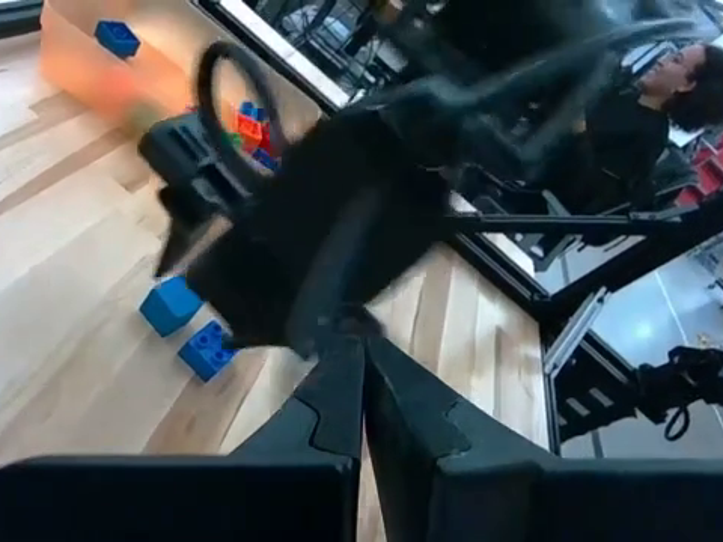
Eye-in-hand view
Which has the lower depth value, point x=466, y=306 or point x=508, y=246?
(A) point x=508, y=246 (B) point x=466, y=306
B
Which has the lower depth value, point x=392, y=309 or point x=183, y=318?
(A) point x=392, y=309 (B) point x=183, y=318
B
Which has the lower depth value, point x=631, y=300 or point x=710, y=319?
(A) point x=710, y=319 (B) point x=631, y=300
B
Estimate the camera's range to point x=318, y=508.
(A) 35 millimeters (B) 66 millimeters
A
